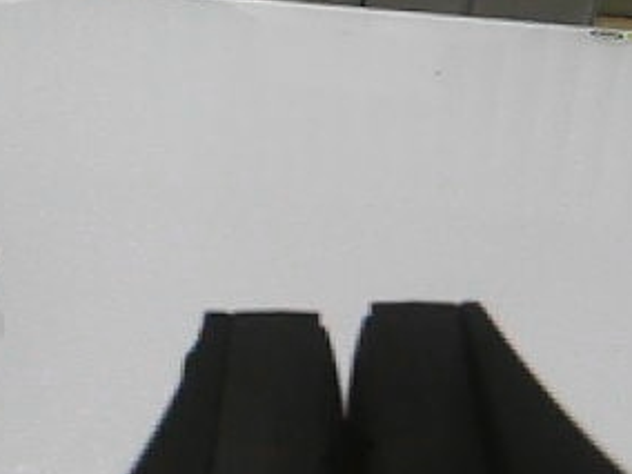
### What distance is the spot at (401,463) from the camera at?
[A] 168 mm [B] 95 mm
[B]

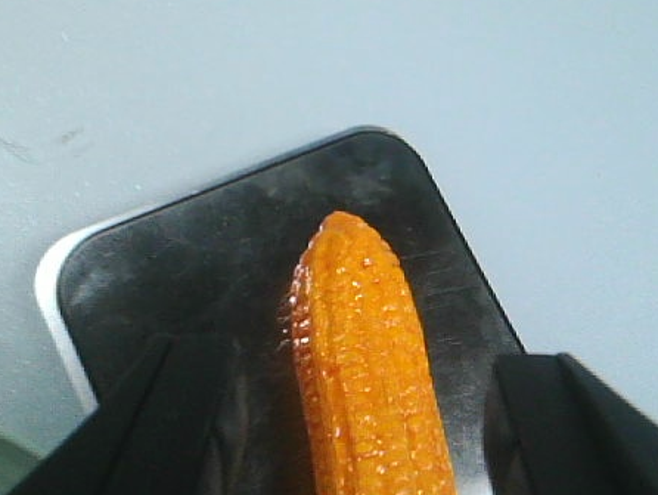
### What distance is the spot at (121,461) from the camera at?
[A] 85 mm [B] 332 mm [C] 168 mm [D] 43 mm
[A]

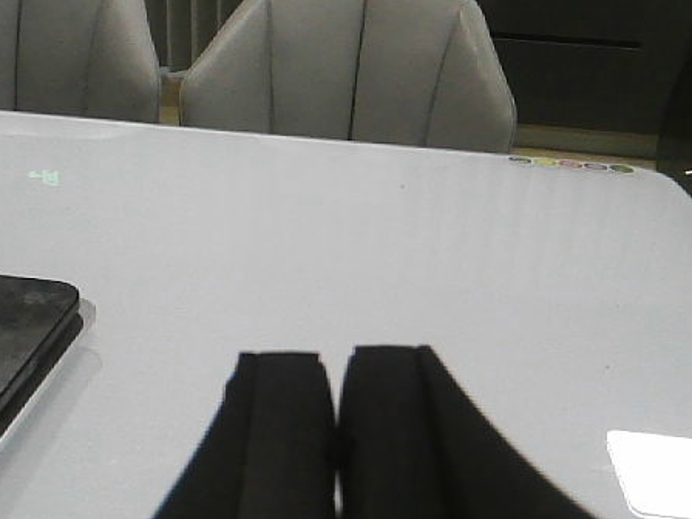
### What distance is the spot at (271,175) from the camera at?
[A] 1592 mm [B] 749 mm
[B]

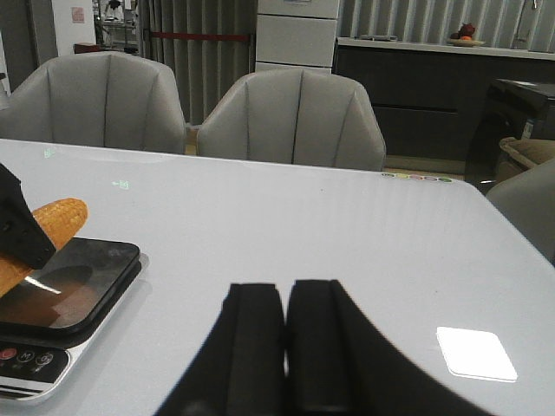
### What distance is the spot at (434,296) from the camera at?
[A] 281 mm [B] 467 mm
[B]

